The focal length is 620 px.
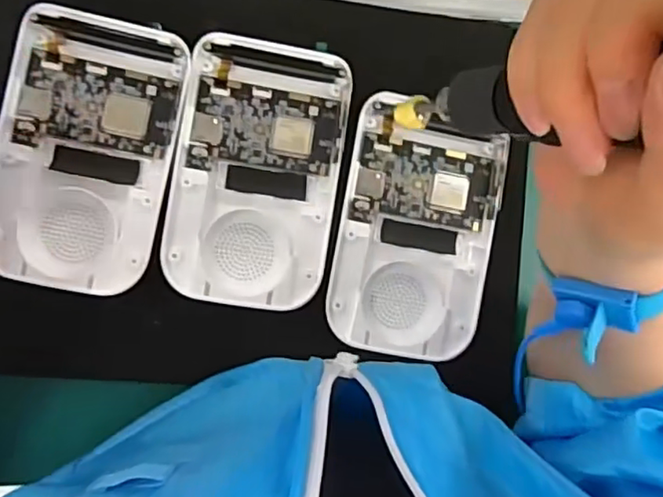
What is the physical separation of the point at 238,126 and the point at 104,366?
6.78 inches

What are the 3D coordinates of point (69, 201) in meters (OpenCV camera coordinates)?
(-0.153, -0.027, 0.364)

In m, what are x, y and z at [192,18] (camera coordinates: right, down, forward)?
(-0.085, -0.141, 0.380)

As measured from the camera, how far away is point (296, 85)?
0.381 metres

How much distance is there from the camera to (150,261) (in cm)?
36.3

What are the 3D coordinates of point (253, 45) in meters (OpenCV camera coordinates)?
(-0.046, -0.120, 0.366)

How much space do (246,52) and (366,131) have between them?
8.6 centimetres

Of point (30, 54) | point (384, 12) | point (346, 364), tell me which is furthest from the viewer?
point (384, 12)

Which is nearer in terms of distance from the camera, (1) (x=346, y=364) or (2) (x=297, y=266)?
(1) (x=346, y=364)

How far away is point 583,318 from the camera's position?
10.04 inches

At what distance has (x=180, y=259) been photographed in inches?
14.42

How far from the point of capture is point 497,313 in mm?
386

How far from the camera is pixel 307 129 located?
1.255 feet

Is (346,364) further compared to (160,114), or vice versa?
(160,114)

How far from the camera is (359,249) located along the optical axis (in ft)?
1.257

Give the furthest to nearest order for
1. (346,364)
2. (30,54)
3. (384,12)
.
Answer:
(384,12)
(30,54)
(346,364)

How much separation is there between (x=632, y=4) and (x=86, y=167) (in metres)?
0.310

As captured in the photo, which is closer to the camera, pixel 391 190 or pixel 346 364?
pixel 346 364

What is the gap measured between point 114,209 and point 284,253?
4.06 inches

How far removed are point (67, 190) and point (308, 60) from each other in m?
0.162

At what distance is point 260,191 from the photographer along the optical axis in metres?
0.382

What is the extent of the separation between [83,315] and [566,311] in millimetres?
276

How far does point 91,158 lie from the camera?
36.7cm
